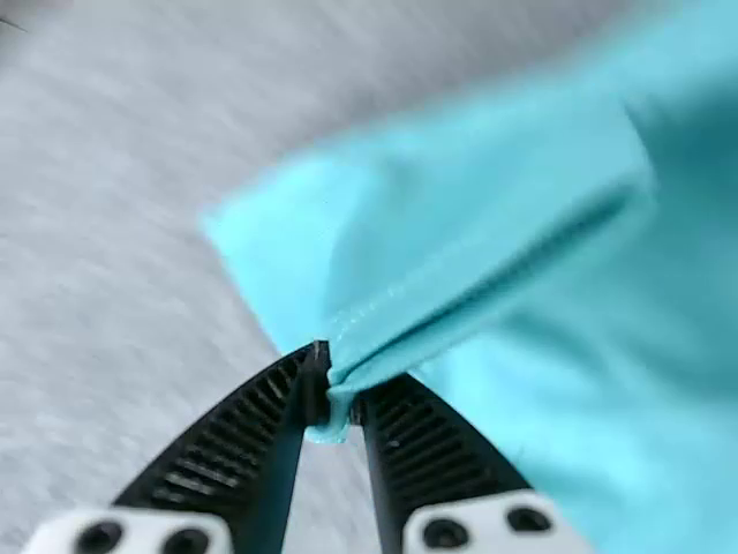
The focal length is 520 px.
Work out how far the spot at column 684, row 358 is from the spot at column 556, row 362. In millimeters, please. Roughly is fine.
46
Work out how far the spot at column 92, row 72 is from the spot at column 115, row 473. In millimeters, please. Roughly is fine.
237
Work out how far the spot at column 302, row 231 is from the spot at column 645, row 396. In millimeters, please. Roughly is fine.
159
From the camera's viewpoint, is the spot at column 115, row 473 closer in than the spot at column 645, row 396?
No.
